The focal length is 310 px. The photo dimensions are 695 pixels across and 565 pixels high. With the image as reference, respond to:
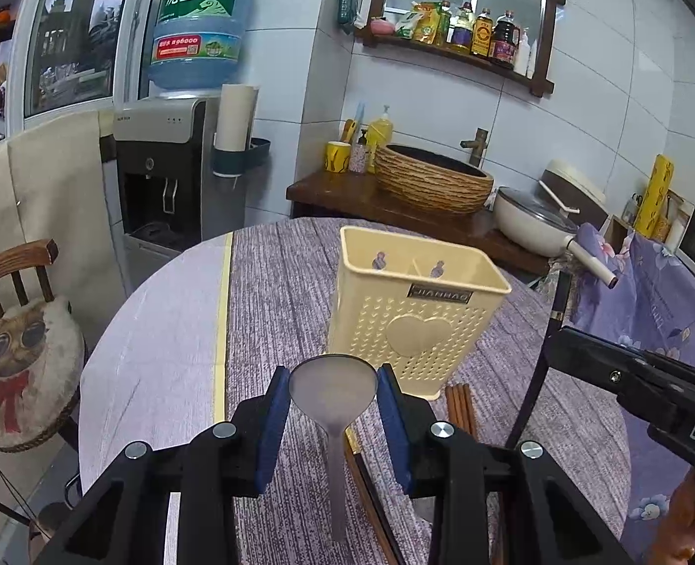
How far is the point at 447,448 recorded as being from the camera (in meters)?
0.068

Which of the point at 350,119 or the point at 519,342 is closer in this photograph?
the point at 519,342

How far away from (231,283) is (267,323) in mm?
97

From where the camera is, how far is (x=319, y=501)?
19.8 centimetres

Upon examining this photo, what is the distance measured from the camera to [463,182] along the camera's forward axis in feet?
2.414

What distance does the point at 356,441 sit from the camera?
0.818 feet

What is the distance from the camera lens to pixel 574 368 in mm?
101

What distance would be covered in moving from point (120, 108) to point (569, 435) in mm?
1151

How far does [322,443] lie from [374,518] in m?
0.085

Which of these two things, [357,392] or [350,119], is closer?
[357,392]

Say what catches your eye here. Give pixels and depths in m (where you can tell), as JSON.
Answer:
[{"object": "brass tap", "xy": [479, 141], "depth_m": 0.935}, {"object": "lidded pan", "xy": [531, 221], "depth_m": 0.695}, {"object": "cushioned wooden chair", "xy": [20, 340]}, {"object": "woven basin", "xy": [433, 182], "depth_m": 0.748}, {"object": "water dispenser", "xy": [162, 172]}]

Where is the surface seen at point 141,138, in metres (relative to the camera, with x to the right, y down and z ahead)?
(-0.516, -0.376, 0.577)

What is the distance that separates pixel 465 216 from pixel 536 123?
1.867 ft

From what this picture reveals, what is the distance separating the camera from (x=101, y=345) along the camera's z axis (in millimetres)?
263

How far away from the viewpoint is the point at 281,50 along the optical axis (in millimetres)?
661

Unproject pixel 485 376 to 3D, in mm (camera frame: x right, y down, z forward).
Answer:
(178, 119, 348)

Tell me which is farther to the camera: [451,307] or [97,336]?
[97,336]

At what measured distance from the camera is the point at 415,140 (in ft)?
3.532
